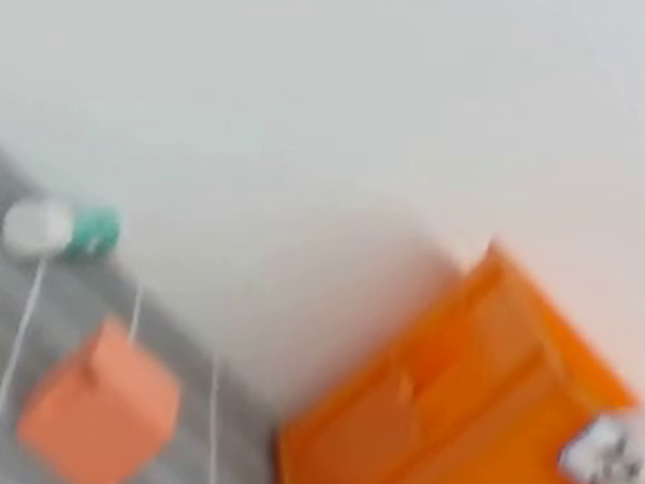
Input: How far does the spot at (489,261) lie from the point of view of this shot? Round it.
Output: 57 cm or so.
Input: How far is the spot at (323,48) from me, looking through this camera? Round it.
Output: 57 cm, roughly.
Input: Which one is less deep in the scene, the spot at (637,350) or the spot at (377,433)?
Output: the spot at (377,433)
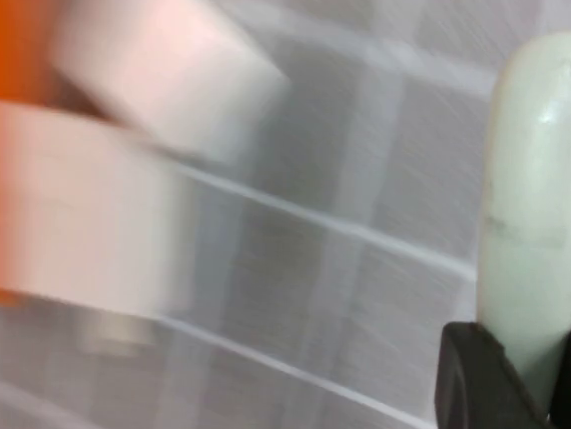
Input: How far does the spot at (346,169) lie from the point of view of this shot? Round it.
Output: 18 cm or so.
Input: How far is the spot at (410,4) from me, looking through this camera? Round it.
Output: 17 cm, roughly.
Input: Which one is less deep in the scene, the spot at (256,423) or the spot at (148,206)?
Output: the spot at (148,206)
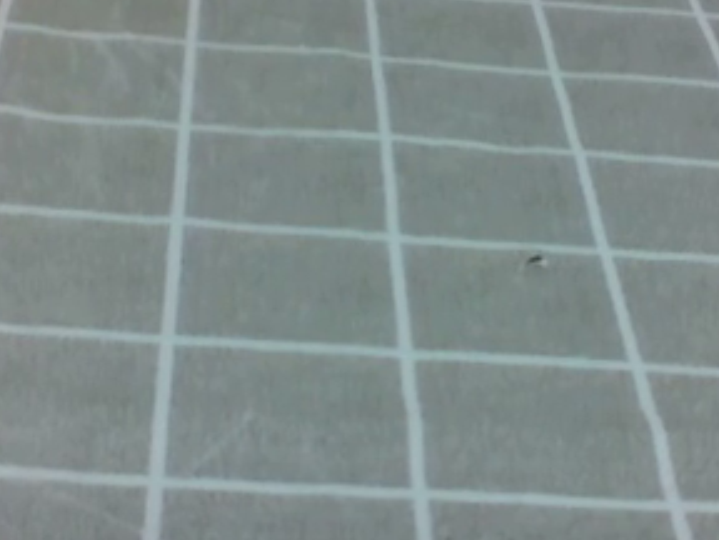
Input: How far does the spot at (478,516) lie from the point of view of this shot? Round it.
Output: 32 cm or so.
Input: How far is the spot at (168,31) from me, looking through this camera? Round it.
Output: 45 cm, roughly.
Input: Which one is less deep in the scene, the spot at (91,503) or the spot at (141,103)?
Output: the spot at (91,503)
